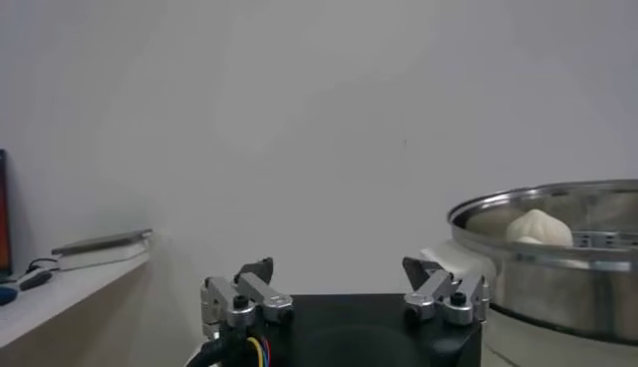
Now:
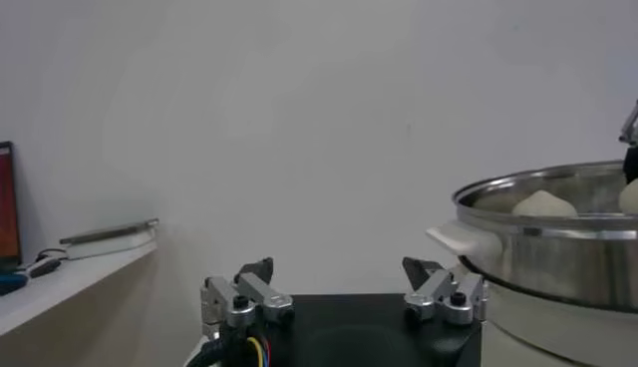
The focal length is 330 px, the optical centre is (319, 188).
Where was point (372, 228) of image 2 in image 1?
[367, 241]
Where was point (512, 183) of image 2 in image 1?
[507, 200]
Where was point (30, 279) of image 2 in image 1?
[20, 292]
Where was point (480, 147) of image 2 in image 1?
[476, 160]
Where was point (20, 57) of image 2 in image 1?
[14, 64]
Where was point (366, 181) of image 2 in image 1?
[362, 193]
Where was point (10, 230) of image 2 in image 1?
[1, 239]
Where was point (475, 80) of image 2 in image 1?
[471, 94]
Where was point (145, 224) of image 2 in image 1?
[138, 236]
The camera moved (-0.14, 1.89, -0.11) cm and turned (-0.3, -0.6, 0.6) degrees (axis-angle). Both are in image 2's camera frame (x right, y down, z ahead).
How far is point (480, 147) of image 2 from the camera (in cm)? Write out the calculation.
In image 1: (476, 160)
Lens distortion: small
With the camera's turn undone = (476, 160) rotated by (0.3, 0.6, -0.6) degrees = (480, 156)
Shift in y = 156 - 147 = 9 px, too small to triangulate
Depth by eye: about 62.2 cm
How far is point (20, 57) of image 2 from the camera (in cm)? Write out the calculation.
In image 1: (14, 64)
Lens distortion: small
With the camera's turn undone = (14, 64) rotated by (0.3, 0.6, -0.6) degrees = (18, 66)
Shift in y = 66 - 57 = 9 px, too small to triangulate
Depth by eye: about 64.6 cm
